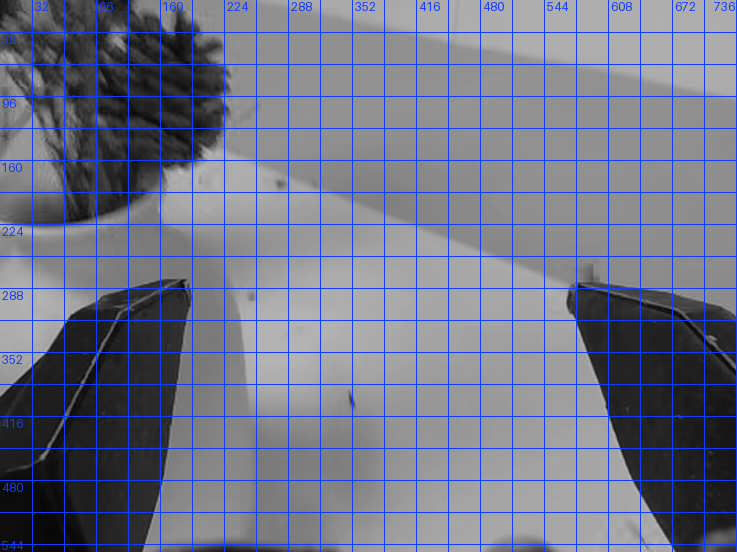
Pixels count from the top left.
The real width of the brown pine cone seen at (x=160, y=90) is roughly 0.03 metres.
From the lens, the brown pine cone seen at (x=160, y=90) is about 0.16 metres away.
